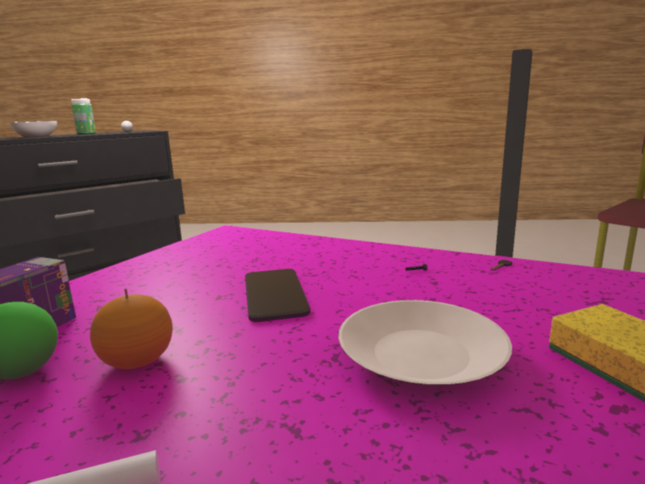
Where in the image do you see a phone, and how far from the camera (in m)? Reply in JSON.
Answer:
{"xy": [275, 295], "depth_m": 0.578}

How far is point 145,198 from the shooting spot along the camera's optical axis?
1.604 meters

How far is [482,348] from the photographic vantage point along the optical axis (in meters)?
0.433

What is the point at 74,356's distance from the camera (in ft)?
1.515

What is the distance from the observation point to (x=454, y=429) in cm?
34.0

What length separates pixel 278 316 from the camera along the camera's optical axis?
20.71 inches

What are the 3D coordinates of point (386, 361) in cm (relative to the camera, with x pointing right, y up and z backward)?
(6.2, -11.6, -42.7)

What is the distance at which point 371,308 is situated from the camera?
19.62 inches

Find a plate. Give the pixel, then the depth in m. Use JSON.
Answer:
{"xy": [425, 342], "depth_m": 0.459}

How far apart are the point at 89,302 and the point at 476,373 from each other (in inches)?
19.61

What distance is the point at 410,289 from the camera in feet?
1.986

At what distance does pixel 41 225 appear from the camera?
1.409 metres

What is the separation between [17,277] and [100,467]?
29.4cm

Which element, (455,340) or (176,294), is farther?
(176,294)

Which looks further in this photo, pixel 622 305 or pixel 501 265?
pixel 501 265

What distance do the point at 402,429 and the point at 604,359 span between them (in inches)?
7.82

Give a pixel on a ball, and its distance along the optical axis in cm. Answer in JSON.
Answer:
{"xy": [25, 339], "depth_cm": 40.1}

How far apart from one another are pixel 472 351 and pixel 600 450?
13.8 cm

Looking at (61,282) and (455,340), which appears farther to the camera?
(61,282)

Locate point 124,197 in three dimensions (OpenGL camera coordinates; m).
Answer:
(-0.700, 0.158, -1.556)
